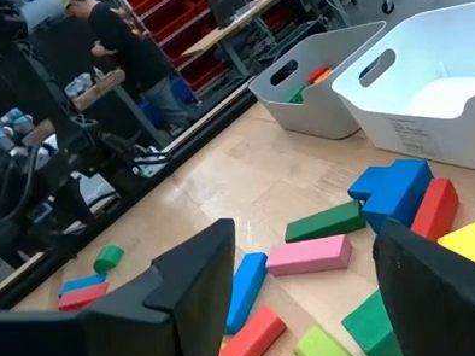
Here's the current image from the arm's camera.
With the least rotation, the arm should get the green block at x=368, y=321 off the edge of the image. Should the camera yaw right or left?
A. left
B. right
A
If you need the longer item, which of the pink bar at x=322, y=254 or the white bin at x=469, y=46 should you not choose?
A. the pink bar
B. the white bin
A
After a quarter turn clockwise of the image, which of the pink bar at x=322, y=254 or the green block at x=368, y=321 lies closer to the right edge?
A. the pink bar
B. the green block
A
